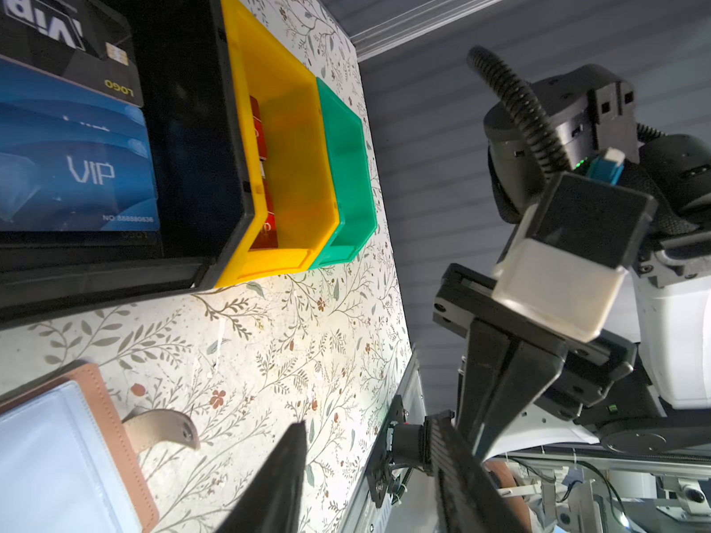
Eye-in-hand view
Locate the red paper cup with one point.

no red paper cup in this image

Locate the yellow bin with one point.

x=283, y=137

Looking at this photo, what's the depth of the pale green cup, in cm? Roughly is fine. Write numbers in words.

pale green cup not found

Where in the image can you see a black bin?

x=200, y=137

